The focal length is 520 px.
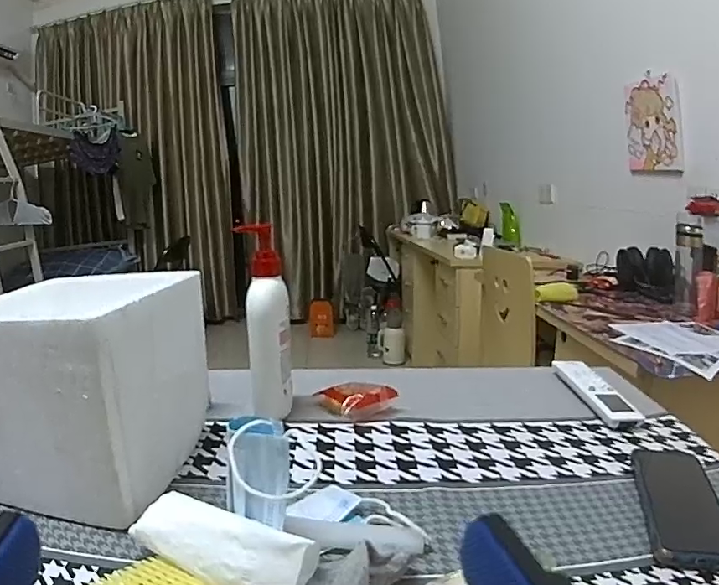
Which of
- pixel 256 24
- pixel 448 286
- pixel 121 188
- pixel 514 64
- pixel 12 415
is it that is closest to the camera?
pixel 12 415

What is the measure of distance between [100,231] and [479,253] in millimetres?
3182

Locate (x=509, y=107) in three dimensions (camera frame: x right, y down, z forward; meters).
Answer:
(0.873, -1.045, 2.690)

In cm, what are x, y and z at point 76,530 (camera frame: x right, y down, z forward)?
(-20.6, 17.5, 30.8)

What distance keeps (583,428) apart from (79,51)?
15.016ft

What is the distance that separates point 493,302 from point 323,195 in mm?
2749

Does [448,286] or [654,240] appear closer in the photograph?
[654,240]

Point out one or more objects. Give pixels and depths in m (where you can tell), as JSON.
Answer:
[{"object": "remote", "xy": [597, 392], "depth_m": 0.559}, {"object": "black phone", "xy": [685, 508]}, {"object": "red snack packet", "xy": [354, 396], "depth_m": 0.536}, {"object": "pump bottle", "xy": [268, 336], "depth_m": 0.494}, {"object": "open white foam box", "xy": [74, 395], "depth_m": 0.294}, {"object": "white rolled cloth", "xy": [229, 554], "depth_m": 0.259}]

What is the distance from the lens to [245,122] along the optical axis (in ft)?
12.572

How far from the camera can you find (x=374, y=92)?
3.873 m

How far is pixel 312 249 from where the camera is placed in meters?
4.038

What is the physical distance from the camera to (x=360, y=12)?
12.305 ft

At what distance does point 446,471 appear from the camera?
1.398ft

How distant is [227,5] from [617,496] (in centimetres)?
436.1

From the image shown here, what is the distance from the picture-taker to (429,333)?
281.9cm

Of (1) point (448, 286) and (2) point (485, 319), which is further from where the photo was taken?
(1) point (448, 286)

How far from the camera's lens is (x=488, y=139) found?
3.119m

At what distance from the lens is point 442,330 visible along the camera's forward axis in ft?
7.466
